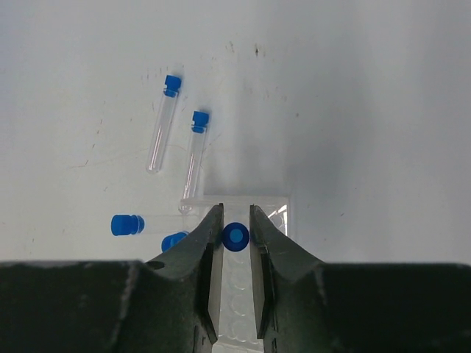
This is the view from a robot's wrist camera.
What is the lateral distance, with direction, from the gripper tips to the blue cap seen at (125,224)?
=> 0.066 m left
